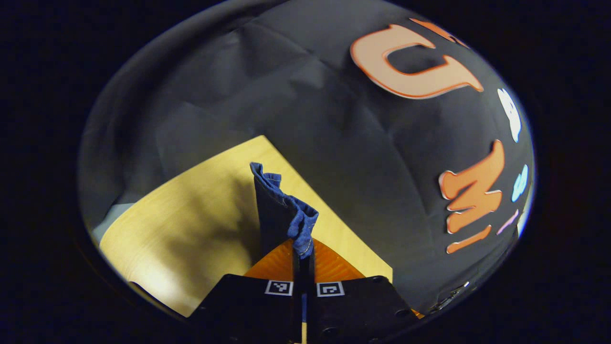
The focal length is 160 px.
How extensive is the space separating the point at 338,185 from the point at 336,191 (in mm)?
33

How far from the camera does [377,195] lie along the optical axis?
49.7cm

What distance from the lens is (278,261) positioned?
9.6cm

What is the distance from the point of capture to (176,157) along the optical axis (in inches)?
18.25

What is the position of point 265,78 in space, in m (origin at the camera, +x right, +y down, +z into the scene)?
(-0.115, -0.319, 0.351)

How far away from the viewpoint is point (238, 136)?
1.647 feet

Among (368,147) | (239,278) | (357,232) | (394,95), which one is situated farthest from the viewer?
(357,232)

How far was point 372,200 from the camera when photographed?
51.9 centimetres

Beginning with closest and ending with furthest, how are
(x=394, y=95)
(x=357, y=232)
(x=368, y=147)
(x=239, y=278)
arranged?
1. (x=239, y=278)
2. (x=394, y=95)
3. (x=368, y=147)
4. (x=357, y=232)

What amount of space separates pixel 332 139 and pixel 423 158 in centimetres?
29.4

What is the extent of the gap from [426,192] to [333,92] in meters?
0.468

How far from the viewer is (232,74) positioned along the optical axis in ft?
1.068

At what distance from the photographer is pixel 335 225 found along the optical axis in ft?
1.869

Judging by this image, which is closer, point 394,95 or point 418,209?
point 394,95

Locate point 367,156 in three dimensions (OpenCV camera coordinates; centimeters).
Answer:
(19.1, -6.3, 43.8)

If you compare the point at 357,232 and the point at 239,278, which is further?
the point at 357,232

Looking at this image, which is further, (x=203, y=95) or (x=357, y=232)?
(x=357, y=232)

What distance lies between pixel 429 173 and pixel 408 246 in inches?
18.22

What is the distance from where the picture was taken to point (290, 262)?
0.095 m

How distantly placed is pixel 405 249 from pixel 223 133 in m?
1.017

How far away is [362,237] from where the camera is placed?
65.5 cm

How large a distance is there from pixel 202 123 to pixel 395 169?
2.229 ft

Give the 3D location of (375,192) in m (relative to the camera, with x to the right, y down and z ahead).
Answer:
(0.248, 0.071, 0.495)
